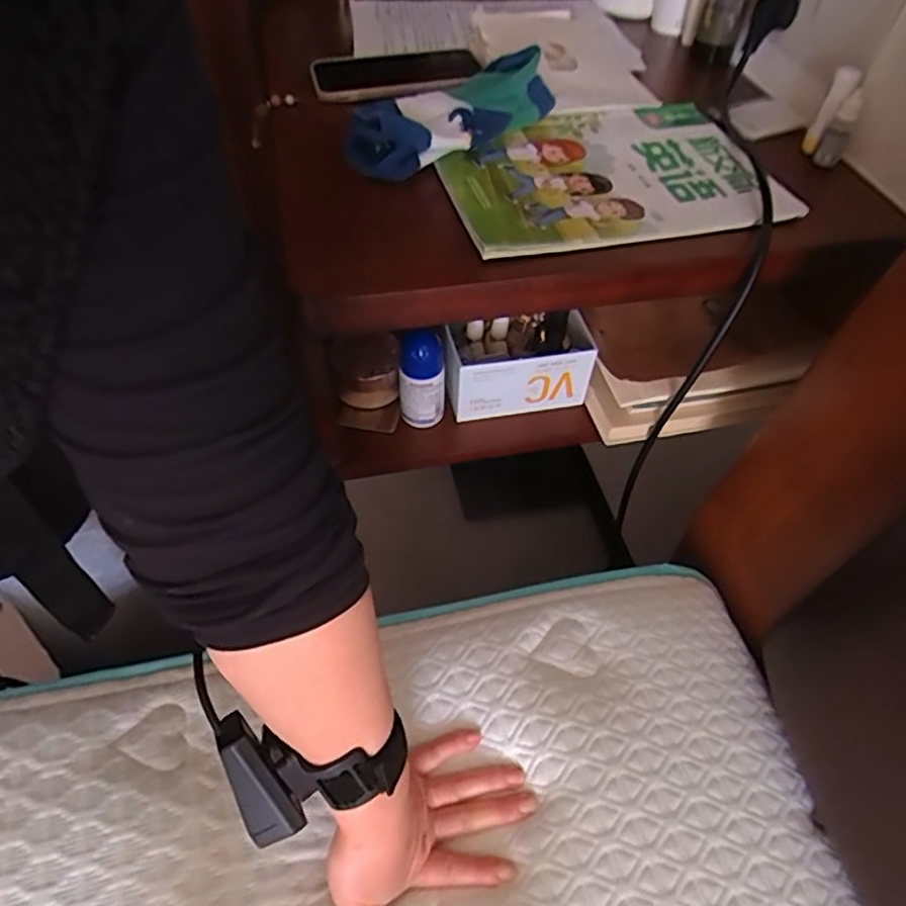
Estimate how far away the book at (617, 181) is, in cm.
53.4
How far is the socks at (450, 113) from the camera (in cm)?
54.6
